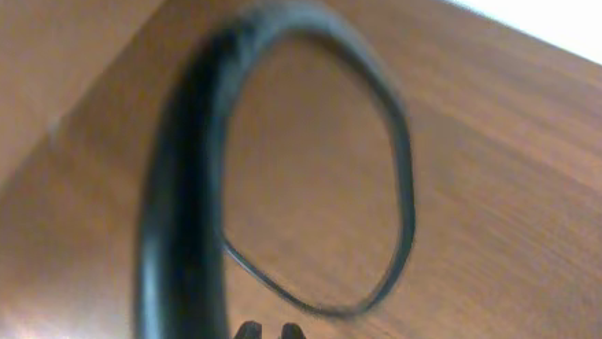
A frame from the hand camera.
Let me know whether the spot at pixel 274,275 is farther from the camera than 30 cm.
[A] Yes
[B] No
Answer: [A]
